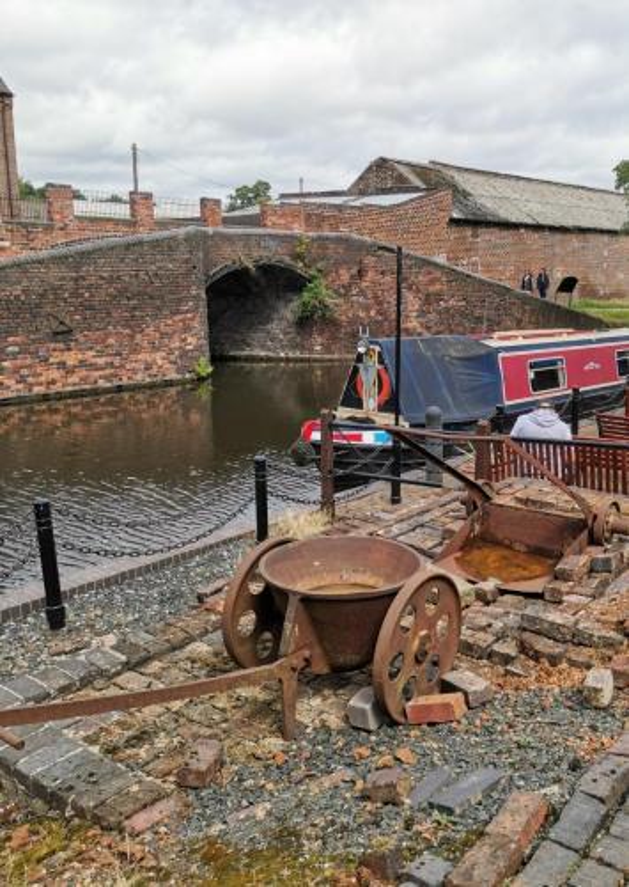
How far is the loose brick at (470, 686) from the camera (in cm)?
420.3
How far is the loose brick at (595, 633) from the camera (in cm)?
464.8
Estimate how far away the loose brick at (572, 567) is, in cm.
555.9
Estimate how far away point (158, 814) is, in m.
3.445
